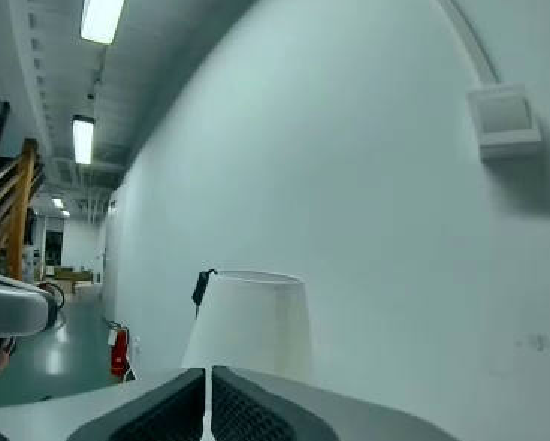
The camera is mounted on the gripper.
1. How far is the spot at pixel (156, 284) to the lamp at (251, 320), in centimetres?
114.8 centimetres
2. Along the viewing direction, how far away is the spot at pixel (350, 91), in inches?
17.3 inches
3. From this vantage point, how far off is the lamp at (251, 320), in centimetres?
24.3 centimetres
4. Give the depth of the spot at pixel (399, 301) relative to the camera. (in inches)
12.7 inches
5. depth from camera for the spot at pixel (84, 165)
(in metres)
2.777 metres
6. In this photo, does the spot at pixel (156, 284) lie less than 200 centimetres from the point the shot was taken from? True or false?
true
